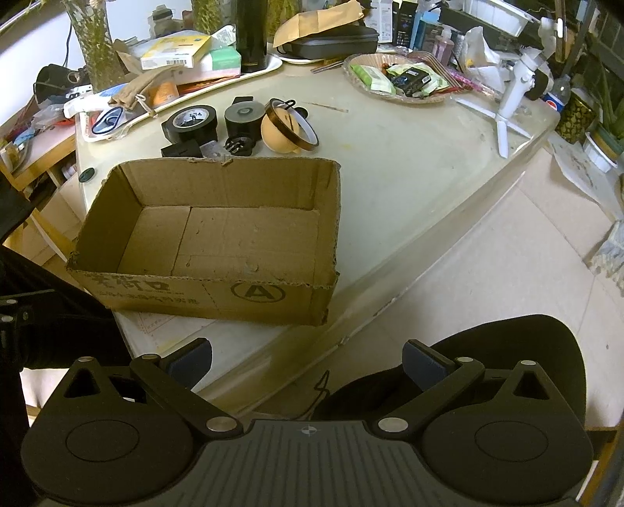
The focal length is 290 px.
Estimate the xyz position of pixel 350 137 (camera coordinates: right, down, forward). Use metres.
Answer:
(0.062, -0.197, 0.397)

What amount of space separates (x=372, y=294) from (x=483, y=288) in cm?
69.4

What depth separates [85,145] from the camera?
15.06 inches

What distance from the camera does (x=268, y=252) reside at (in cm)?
28.5

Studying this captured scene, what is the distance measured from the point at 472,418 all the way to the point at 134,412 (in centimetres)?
7.8

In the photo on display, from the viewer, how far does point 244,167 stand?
0.26 meters

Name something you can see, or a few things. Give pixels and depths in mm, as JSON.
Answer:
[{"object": "tan ball", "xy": [275, 138], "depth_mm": 332}, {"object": "empty open cardboard box", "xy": [218, 238], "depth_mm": 289}, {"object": "snack basket", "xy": [394, 78], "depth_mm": 463}, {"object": "white core", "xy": [191, 118], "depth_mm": 350}, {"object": "black flask", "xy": [251, 35], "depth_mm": 424}, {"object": "dark round lid", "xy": [87, 174], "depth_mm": 337}]

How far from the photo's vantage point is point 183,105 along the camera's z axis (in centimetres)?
43.3

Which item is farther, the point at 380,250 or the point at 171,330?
the point at 380,250

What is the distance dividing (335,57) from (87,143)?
53.8cm

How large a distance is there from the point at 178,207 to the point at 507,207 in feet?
3.92

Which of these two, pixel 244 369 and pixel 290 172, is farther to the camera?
pixel 290 172

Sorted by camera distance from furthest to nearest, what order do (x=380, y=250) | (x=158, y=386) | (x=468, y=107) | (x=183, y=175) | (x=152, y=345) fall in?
1. (x=468, y=107)
2. (x=380, y=250)
3. (x=183, y=175)
4. (x=152, y=345)
5. (x=158, y=386)

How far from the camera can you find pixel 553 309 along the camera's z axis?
78.8 cm

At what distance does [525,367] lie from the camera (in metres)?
0.07

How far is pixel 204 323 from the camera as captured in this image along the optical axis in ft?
0.82

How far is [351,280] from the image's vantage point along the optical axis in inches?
11.22

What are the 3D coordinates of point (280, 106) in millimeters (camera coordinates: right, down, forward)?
(-36, -216, 342)
